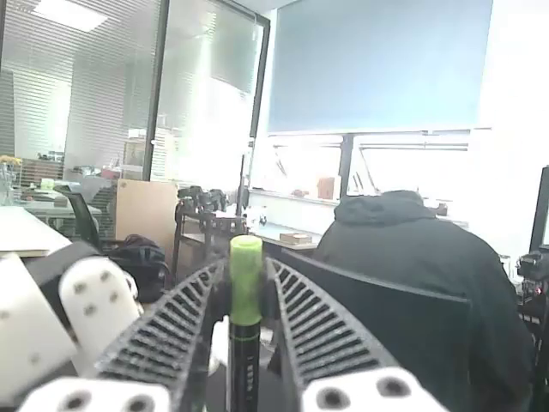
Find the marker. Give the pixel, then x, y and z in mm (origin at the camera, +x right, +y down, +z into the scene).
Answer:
[244,300], at (-8, 33, 128)

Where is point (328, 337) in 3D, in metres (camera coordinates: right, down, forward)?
(0.014, 0.032, 0.092)

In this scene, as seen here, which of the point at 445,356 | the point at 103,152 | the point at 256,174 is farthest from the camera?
the point at 256,174

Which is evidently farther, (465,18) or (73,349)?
(465,18)

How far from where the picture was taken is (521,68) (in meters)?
2.12

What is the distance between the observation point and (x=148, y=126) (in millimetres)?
3043

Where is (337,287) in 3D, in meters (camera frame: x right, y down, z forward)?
(0.148, 0.186, 0.847)

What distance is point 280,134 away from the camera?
342.7 centimetres

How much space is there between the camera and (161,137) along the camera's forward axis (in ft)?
10.17

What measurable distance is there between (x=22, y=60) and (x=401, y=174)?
2603mm

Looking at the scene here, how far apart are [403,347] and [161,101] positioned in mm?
2797

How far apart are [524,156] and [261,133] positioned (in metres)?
2.13

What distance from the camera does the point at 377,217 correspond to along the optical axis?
1.05 m

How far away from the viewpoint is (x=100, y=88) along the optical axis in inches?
111.96

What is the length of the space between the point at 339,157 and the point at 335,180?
178mm

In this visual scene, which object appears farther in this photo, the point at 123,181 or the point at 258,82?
the point at 258,82

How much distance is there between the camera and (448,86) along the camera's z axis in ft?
7.89

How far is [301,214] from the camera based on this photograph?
3092 mm
